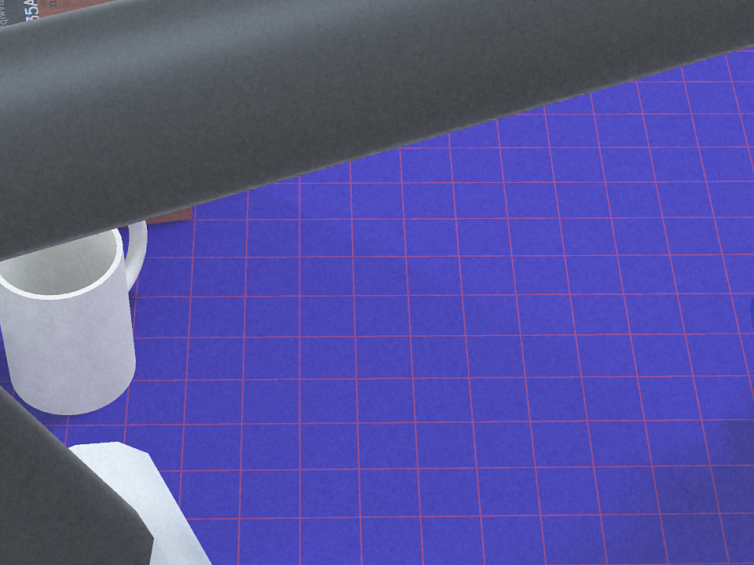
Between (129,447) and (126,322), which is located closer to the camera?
(129,447)

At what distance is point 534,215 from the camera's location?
43.35 inches

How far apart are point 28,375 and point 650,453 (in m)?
0.333

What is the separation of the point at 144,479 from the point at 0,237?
24.6 centimetres

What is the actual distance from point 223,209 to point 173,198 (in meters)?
0.518

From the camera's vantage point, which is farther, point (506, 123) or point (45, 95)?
point (506, 123)

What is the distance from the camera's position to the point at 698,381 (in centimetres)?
101.5

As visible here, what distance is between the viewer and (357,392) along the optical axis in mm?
1004

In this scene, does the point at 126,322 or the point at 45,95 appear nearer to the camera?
the point at 45,95

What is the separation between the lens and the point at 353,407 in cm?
99.6

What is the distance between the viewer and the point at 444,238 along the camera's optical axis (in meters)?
1.086

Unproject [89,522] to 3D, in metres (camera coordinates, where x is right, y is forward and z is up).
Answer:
(-0.109, 0.695, -0.091)

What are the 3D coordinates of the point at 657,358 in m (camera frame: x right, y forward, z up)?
(0.157, 1.026, -0.042)

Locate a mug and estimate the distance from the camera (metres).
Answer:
(74, 329), 0.940 metres

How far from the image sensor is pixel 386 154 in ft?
3.724

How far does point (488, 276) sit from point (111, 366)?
0.229 m

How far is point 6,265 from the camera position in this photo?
3.177 feet

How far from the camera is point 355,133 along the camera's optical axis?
600 millimetres
